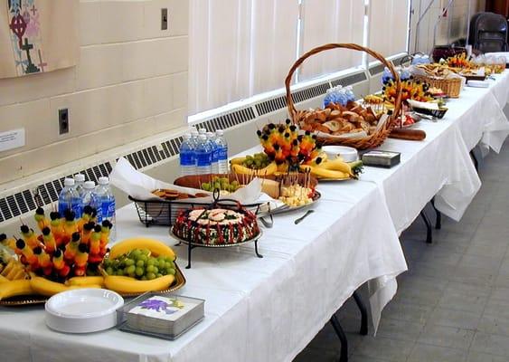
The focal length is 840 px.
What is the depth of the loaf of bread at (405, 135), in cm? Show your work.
Endpoints: (390, 132), (426, 136)
True span ≈ 14.2 cm
Span in pixels = √((426 - 390)² + (136 - 132)²) = 36 px
Distance from the camera = focal length × true span / span in pixels = 840 × 14.2 / 36 = 331.3 cm
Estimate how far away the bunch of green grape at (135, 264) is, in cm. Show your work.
Endpoints: (103, 259), (177, 269)
True span ≈ 14.6 cm
Span in pixels = √((177 - 103)² + (269 - 259)²) = 75 px
Distance from the camera = focal length × true span / span in pixels = 840 × 14.6 / 75 = 163.5 cm
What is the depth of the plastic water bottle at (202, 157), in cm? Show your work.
Endpoints: (203, 134), (203, 174)
True span ≈ 12.3 cm
Span in pixels = 174 - 134 = 40 px
Distance from the camera = focal length × true span / span in pixels = 840 × 12.3 / 40 = 258.3 cm
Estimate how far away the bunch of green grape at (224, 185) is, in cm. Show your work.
Endpoints: (201, 184), (242, 186)
True span ≈ 11.0 cm
Span in pixels = √((242 - 201)² + (186 - 184)²) = 41 px
Distance from the camera = focal length × true span / span in pixels = 840 × 11.0 / 41 = 225.4 cm
